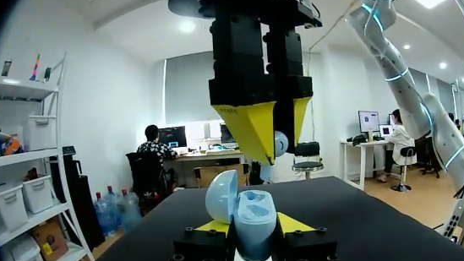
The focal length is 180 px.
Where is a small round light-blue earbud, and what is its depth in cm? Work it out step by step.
Position in the image: (280, 144)
Edges: (281, 132), (281, 154)
Span in pixels = 154 - 132 = 22 px
Physical span ≈ 1.3 cm
Depth = focal length * physical span / span in pixels = 180 * 1.3 / 22 = 10.6 cm
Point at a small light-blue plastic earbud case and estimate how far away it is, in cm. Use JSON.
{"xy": [253, 224], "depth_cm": 8.9}
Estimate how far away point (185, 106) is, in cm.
285.3
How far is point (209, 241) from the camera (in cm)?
7.2
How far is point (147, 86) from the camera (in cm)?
265.6
